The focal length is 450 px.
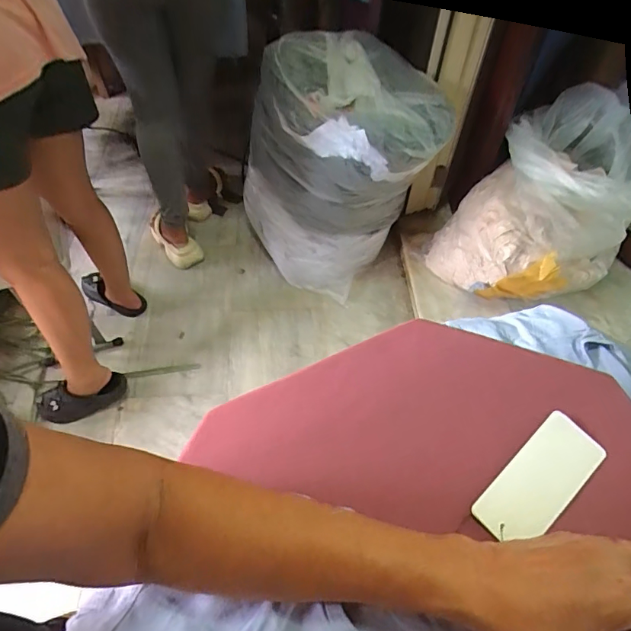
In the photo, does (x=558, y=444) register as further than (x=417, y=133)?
No

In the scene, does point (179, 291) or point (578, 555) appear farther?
point (179, 291)

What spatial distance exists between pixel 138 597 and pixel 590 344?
65.2 cm

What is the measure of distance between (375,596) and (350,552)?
0.089 ft

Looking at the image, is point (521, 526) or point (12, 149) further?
point (12, 149)

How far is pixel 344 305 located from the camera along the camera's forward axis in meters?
1.535

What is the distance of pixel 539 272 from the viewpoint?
1.252 meters

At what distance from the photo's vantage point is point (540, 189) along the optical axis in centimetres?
120.1

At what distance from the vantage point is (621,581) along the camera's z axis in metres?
0.255

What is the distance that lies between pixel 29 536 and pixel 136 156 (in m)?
1.866

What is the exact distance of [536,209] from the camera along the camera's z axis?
1.237 metres

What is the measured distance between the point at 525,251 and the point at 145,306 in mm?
1187

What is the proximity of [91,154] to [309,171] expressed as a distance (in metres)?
1.108

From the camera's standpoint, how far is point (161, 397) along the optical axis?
132.0cm

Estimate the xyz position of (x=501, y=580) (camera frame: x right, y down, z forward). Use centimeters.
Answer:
(10.9, 15.6, 26.6)

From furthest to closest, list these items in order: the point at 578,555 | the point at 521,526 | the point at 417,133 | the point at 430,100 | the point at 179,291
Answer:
the point at 179,291 > the point at 430,100 > the point at 417,133 > the point at 521,526 > the point at 578,555

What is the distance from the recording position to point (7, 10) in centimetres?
69.8

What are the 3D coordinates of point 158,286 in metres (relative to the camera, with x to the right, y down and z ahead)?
(-0.535, -0.097, 1.540)

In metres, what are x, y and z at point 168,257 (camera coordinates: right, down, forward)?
(-0.505, -0.198, 1.559)

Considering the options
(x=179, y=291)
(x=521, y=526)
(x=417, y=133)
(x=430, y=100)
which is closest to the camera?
(x=521, y=526)

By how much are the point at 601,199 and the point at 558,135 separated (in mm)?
358

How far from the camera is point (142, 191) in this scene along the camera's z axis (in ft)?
5.697

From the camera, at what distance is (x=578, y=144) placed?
1.397m
